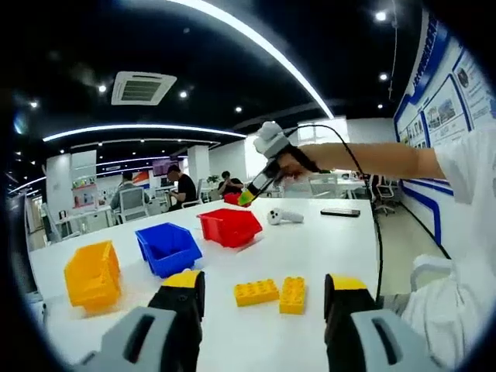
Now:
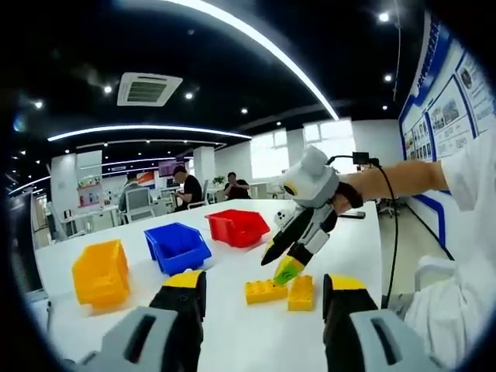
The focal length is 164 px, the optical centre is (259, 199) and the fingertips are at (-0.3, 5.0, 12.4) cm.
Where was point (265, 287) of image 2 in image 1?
[255, 289]
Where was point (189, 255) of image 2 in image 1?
[180, 256]
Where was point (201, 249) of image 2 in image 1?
[192, 250]
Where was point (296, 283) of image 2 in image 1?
[288, 286]
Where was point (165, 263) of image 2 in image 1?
[155, 264]
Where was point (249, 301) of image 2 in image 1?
[239, 304]
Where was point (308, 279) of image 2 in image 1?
[300, 281]
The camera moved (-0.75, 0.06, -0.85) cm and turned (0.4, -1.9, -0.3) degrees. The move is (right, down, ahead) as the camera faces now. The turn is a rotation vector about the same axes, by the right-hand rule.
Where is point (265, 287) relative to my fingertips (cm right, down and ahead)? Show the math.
Match in image 1: (255, 289)
Lens distortion: too large to triangulate
Depth by eye ≈ 22.1 cm
Right of the camera ≈ 0.9 cm
Down from the camera ≈ 13.1 cm
Offset = (right, down, depth) - fingertips = (0.9, 13.1, 22.1) - (-0.3, 5.0, 12.4) = (1.2, 8.1, 9.7) cm
If I closed now, would that point be between the fingertips? no
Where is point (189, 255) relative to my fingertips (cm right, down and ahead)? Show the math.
Match in image 1: (180, 256)
Lens distortion: too large to triangulate
Depth by eye ≈ 30.0 cm
Right of the camera ≈ -14.3 cm
Down from the camera ≈ 11.4 cm
Offset = (right, down, depth) - fingertips = (-14.3, 11.4, 30.0) - (-0.3, 5.0, 12.4) = (-14.0, 6.4, 17.6) cm
If I closed now, would that point be between the fingertips? no
